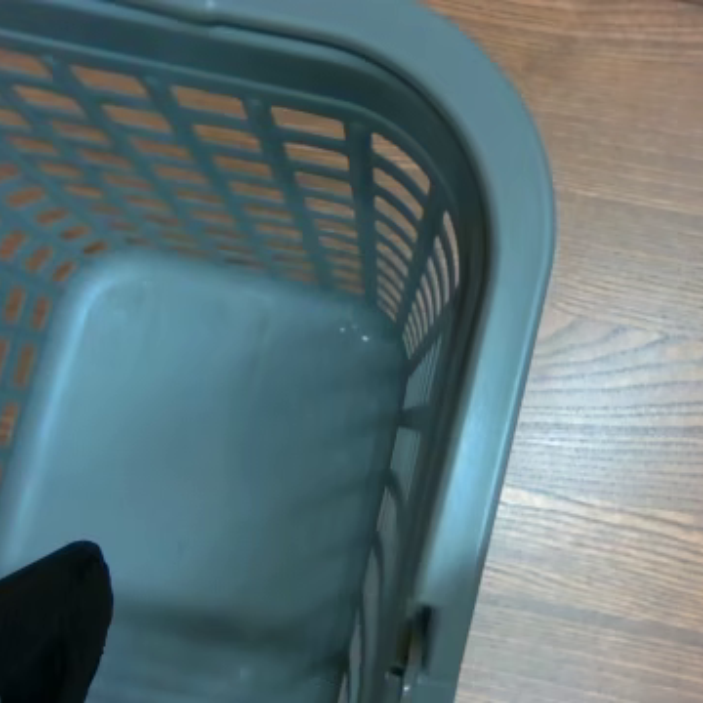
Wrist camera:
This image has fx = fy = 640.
Along the gripper's pointing direction, how far is the fingertip plane from the grey basket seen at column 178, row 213? Reply in plain English.
The fingertips would come level with the grey basket after a forward move of 25.7 cm.
Which direction and how far sideways to align the fingertips with the grey basket? Reply in plain English.
The off-center distance of the grey basket from the gripper centerline is 13.2 cm to the left.
